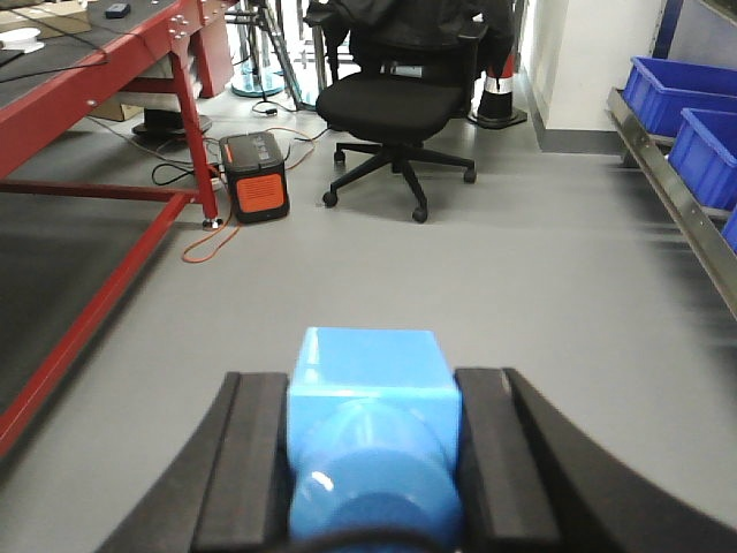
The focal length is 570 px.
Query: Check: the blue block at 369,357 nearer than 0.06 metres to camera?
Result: no
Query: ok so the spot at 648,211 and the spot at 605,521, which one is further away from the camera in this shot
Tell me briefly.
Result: The spot at 648,211, I'd say.
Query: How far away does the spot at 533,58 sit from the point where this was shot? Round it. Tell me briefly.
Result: Maybe 2.9 metres.
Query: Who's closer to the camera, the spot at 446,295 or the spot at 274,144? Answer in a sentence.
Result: The closer one is the spot at 446,295.
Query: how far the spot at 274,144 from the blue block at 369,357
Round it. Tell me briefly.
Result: 2.2 metres or so.
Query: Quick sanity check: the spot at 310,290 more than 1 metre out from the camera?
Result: yes
